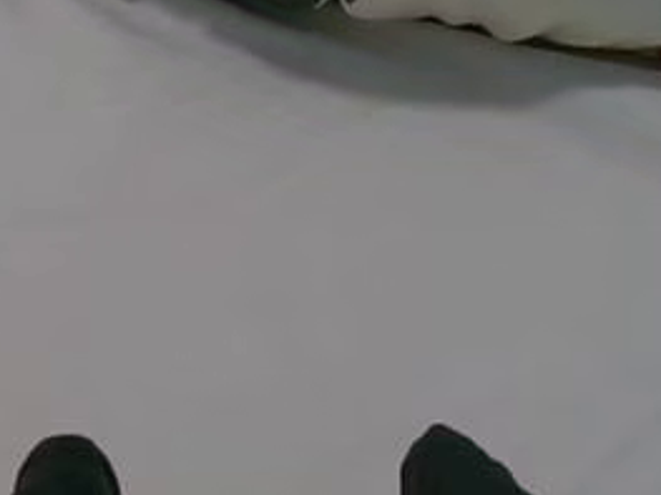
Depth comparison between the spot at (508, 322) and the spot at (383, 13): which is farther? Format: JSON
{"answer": "spot at (383, 13)"}
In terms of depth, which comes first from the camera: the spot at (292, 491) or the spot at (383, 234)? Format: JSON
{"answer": "spot at (292, 491)"}
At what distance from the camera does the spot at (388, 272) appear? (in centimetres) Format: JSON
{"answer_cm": 23.5}
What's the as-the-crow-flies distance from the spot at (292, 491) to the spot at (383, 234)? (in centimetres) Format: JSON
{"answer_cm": 7.0}
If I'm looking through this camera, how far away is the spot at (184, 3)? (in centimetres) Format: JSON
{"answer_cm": 31.5}
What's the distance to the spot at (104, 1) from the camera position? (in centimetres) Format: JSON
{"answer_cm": 32.0}
